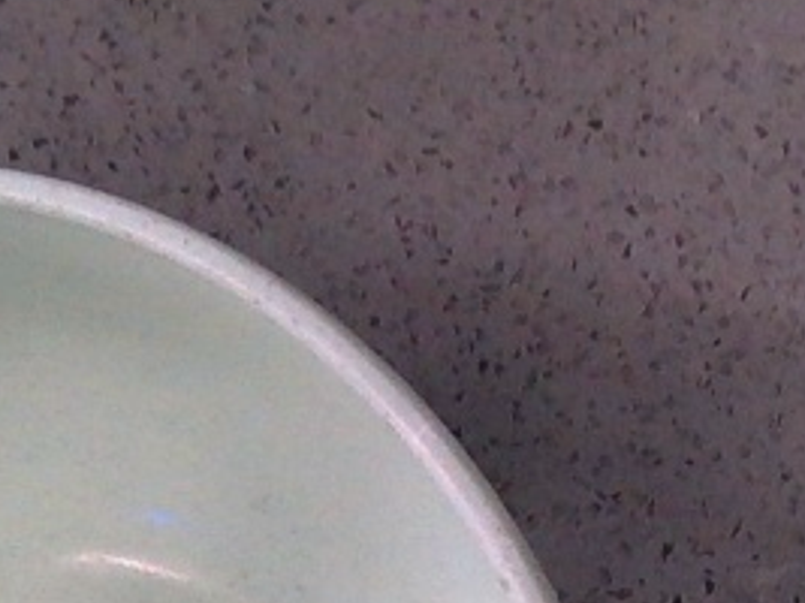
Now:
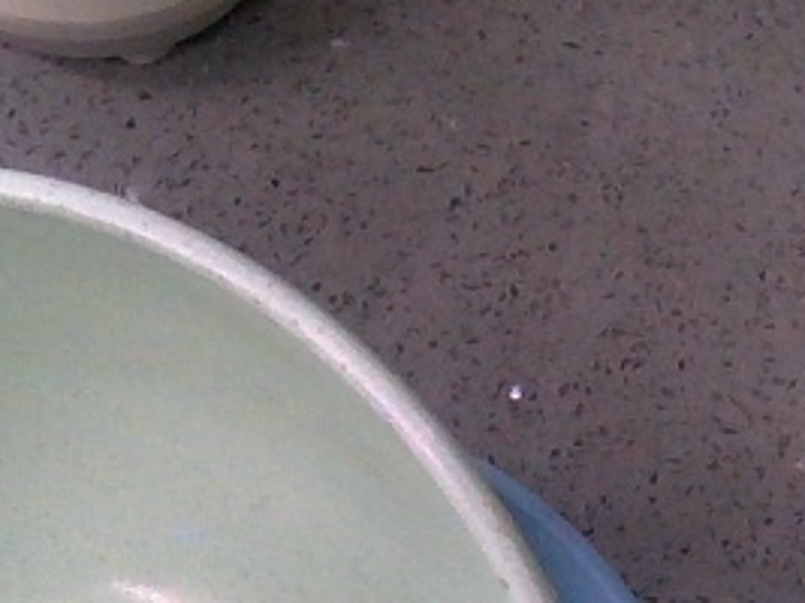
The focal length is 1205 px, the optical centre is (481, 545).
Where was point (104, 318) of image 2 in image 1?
moved
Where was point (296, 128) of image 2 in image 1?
out of view
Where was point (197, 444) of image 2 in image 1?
moved
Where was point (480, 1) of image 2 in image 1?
out of view
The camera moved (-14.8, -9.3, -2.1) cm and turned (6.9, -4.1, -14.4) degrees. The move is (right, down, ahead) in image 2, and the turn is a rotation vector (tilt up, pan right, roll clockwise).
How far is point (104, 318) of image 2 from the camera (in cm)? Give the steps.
Match in image 1: it moved, so can't triangulate
Depth ≈ 11.3 cm
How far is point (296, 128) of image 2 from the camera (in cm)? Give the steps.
Match in image 1: out of view, so can't triangulate
Depth ≈ 27.5 cm
